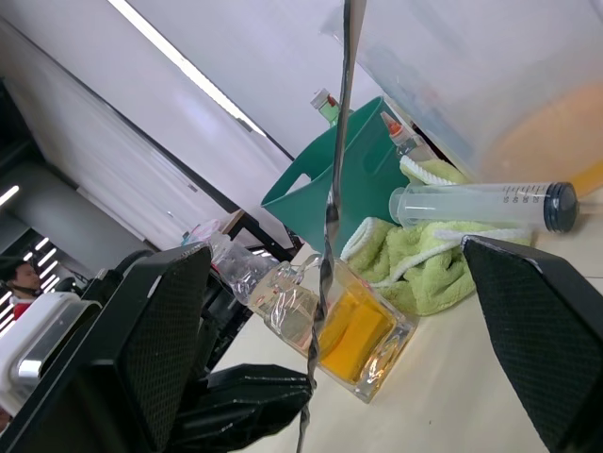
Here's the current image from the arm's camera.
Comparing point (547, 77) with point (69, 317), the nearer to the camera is point (69, 317).
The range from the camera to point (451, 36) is twenty-eight centimetres.
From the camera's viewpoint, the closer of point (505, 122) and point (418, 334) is point (505, 122).
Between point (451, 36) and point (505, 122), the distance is nine centimetres.
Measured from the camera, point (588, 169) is thirty-one centimetres away.
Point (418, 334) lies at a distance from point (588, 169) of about twenty-one centimetres.
